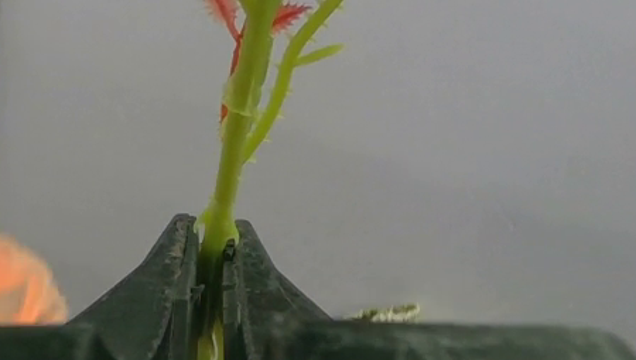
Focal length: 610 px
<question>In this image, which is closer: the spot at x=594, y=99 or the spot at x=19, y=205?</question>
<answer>the spot at x=594, y=99</answer>
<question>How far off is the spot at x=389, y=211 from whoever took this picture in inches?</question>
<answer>24.4 inches</answer>
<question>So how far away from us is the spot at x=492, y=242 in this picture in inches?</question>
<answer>24.2 inches</answer>
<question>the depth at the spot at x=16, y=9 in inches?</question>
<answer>24.2 inches</answer>
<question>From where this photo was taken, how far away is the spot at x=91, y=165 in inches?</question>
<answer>25.9 inches</answer>
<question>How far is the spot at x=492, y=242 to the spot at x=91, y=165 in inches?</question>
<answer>16.8 inches</answer>
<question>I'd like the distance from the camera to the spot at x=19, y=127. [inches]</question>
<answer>25.9 inches</answer>
